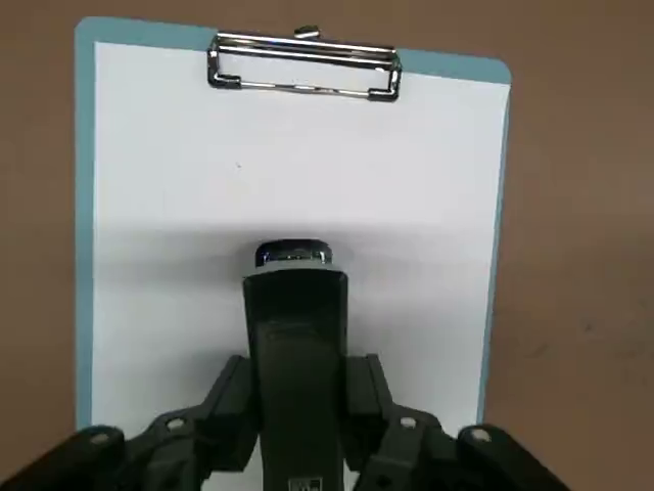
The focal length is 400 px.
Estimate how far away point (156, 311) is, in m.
0.200
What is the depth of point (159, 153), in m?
0.193
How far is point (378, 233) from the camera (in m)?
0.211
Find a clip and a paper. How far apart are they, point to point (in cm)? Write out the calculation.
Clip: at (304, 63), depth ≈ 19.7 cm
Paper: at (164, 206), depth ≈ 19.6 cm
Gap across the image ≈ 10.0 cm
Depth gap = 19.7 − 19.6 = 0.1 cm
Straight-line distance = √(gap across the image² + depth gap²) = √(10.0² + 0.1²) = 10.0 cm
